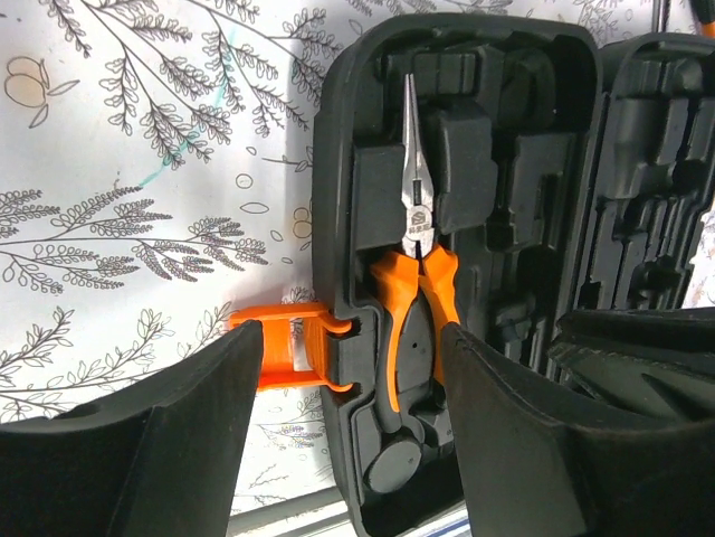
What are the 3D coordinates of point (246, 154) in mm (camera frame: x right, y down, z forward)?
(-43, -45, 162)

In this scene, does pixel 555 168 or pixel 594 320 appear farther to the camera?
pixel 555 168

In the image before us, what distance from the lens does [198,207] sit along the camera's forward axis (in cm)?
15.9

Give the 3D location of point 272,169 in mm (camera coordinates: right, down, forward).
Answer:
(-34, -41, 169)

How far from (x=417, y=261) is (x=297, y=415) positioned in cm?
9.7

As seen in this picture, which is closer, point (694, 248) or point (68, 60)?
point (68, 60)

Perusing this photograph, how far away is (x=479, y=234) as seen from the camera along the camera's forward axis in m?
0.222

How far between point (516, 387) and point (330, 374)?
4.12 inches

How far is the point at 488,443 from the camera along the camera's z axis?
0.314ft

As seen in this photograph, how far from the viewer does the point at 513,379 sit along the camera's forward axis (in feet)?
0.303

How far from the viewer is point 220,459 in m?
0.106

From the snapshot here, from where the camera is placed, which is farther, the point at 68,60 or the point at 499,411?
the point at 68,60

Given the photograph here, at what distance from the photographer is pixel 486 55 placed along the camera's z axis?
189 mm

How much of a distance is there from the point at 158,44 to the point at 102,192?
0.168 feet

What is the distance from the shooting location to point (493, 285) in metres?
0.246

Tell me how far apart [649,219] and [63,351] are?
13.17 inches

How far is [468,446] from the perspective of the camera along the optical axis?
112 millimetres

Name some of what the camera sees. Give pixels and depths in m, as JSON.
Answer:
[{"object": "pliers", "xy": [416, 280], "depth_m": 0.187}, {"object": "orange latch", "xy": [279, 352], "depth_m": 0.191}]
